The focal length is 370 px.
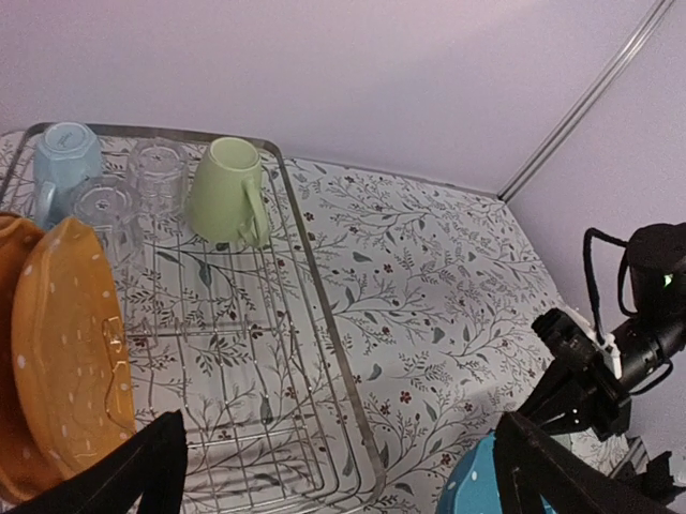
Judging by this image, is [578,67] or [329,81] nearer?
[329,81]

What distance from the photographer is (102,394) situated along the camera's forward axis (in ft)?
0.691

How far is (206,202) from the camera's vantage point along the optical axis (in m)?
0.370

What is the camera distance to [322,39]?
18.66 inches

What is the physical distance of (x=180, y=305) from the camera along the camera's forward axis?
0.372 metres

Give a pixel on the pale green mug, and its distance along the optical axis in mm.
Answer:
[225, 193], 359 mm

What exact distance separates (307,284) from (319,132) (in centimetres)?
29.3

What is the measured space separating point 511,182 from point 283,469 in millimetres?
900

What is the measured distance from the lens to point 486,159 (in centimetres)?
81.0

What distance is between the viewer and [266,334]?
398 millimetres

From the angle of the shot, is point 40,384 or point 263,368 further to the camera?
point 263,368

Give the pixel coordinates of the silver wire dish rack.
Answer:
(343, 375)

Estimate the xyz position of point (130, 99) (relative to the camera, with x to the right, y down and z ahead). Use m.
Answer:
(-0.309, -0.226, 0.447)

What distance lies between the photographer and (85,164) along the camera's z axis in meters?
0.278

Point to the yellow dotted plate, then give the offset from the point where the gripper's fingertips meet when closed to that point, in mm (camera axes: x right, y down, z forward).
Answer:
[71, 353], offset (-170, 12, 88)

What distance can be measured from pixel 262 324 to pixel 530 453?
1.174 ft

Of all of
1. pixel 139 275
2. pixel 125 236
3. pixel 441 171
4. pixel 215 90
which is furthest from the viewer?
pixel 441 171

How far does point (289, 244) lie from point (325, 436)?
10.00 inches

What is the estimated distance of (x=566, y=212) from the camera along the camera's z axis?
0.795 m

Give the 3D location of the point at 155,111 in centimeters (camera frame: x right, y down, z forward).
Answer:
(-27.9, -21.3, 48.0)
